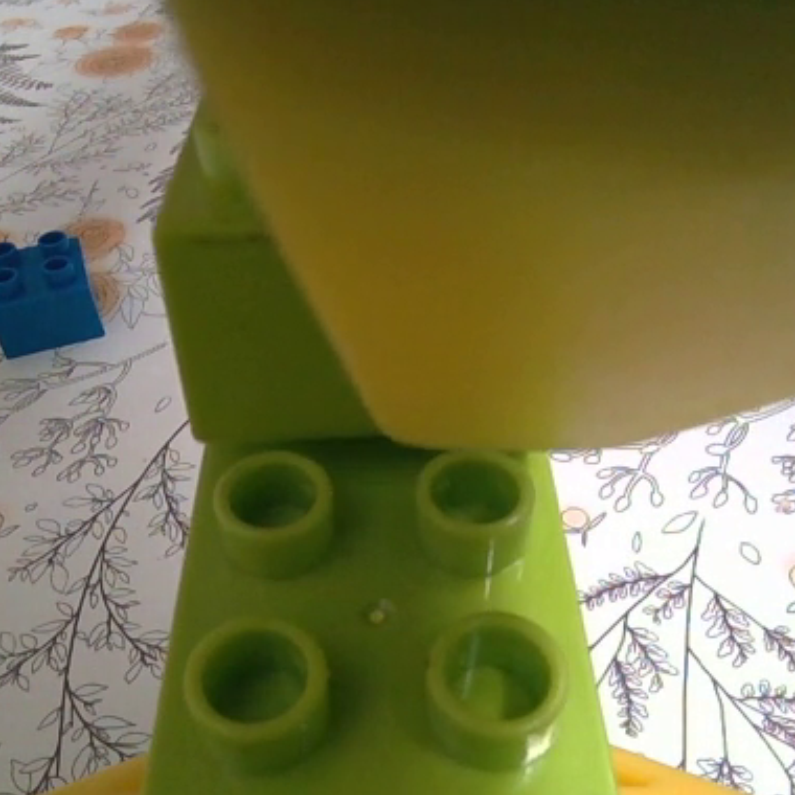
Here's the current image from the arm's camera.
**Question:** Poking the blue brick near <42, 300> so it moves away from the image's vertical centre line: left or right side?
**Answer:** right

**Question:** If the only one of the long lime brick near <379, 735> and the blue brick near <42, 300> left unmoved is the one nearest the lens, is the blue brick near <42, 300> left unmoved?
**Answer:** no

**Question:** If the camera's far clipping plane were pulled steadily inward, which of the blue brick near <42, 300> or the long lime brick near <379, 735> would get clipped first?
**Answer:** the blue brick

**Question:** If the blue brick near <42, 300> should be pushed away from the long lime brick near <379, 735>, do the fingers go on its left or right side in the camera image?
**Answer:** right

